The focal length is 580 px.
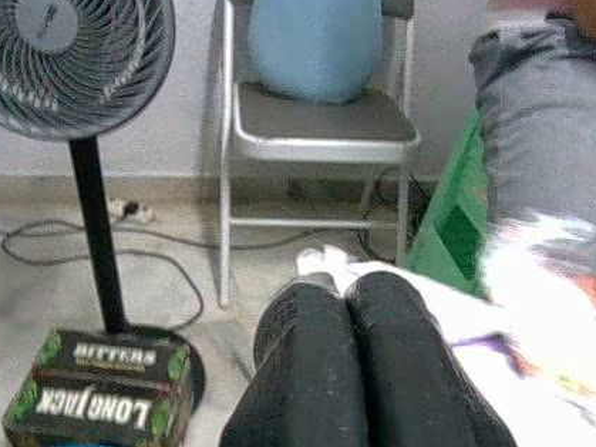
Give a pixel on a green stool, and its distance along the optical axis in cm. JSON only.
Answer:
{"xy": [455, 217], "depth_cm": 99.9}

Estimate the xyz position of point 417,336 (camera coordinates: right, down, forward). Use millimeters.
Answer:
(15, 14, 72)

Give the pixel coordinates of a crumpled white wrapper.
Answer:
(566, 395)

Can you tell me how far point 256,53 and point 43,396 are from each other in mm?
787

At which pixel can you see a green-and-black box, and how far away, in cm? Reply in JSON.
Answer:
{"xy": [104, 395], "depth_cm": 86.6}

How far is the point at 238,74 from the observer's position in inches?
51.67

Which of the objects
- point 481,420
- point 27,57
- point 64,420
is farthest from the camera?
point 64,420

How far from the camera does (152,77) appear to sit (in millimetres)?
680

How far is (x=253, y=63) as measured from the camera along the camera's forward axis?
126.3cm

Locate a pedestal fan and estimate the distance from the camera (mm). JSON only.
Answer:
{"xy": [41, 26], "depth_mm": 633}

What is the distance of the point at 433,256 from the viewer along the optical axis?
104.7 centimetres

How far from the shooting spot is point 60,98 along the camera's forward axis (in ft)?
2.198

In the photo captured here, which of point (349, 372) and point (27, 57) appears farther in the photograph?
point (27, 57)

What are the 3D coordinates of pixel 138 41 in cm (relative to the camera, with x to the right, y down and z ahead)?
(-17.7, -20.1, 66.3)

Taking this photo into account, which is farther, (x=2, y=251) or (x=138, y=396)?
(x=2, y=251)

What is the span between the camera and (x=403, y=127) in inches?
45.53

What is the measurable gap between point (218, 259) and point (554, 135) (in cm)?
89.2

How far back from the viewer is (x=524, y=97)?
698 millimetres

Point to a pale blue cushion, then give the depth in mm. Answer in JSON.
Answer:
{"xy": [316, 3], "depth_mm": 1195}

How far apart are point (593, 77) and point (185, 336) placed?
2.807 ft

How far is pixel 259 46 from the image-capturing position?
48.79 inches

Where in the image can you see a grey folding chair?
(319, 123)

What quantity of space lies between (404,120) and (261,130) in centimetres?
30.1
